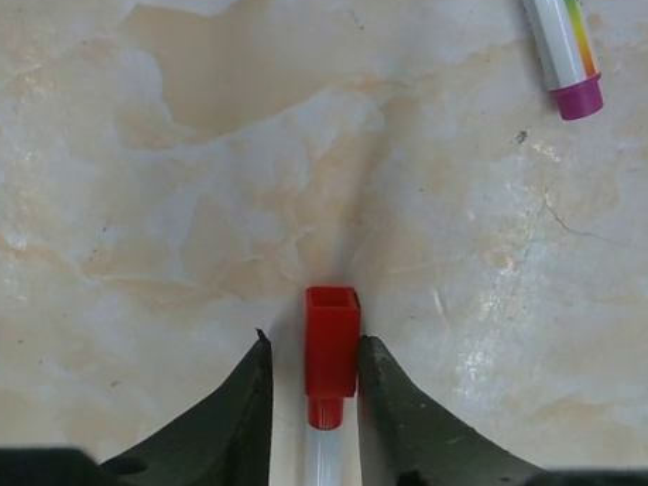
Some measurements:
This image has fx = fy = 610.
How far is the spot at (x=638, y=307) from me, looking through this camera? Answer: 0.152 m
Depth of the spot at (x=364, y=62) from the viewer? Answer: 0.134 m
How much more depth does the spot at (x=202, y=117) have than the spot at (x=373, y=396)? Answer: 0.029 m
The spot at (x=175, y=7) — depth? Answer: 0.129 m
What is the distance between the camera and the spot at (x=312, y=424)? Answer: 0.147 m
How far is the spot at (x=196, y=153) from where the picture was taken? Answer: 0.137 m
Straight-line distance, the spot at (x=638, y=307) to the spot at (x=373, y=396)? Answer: 0.085 m
